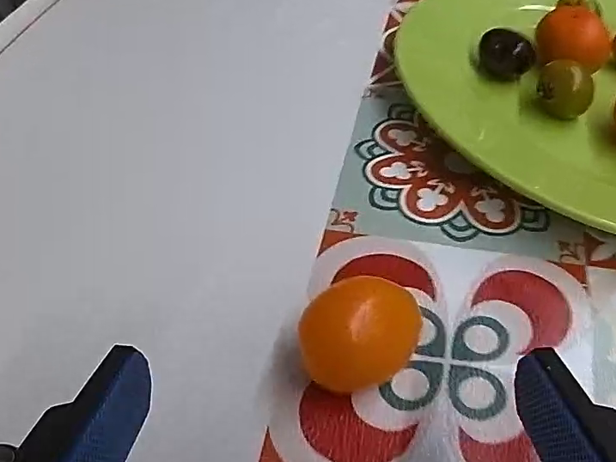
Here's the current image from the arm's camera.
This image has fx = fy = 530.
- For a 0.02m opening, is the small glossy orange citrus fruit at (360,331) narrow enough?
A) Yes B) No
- B
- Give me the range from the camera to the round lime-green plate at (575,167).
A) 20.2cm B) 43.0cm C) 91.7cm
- A
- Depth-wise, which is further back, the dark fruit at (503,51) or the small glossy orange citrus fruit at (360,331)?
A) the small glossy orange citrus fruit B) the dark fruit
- B
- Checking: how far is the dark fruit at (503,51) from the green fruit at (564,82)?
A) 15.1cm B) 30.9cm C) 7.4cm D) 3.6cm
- D
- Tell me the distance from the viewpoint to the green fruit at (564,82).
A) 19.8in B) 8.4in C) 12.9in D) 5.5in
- B
